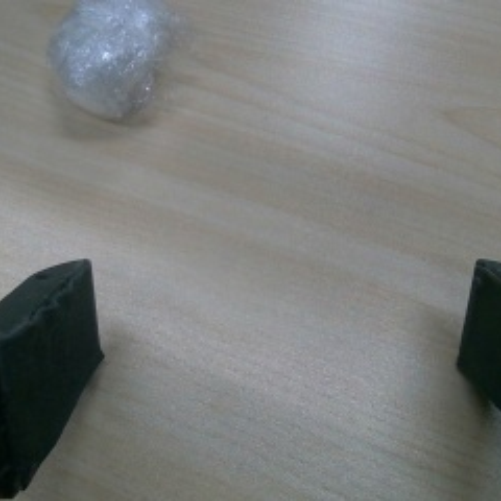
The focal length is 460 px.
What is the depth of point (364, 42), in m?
0.155
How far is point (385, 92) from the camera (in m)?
0.144
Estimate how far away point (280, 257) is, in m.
0.117
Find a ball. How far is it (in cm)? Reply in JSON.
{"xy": [111, 55], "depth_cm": 12.8}
